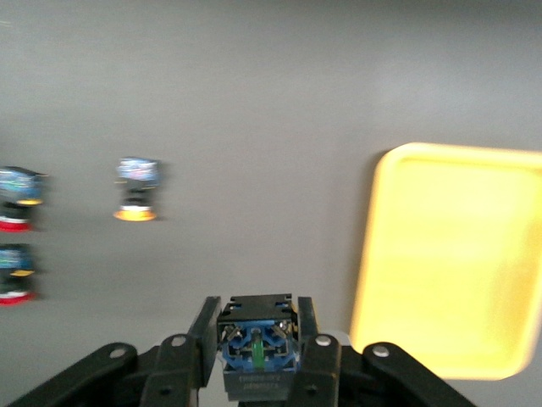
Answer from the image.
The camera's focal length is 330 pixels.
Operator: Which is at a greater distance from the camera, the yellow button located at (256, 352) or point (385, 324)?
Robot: point (385, 324)
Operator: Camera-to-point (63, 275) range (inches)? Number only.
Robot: 17.5
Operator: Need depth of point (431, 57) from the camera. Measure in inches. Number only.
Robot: 16.2
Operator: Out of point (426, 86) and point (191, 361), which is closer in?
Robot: point (191, 361)
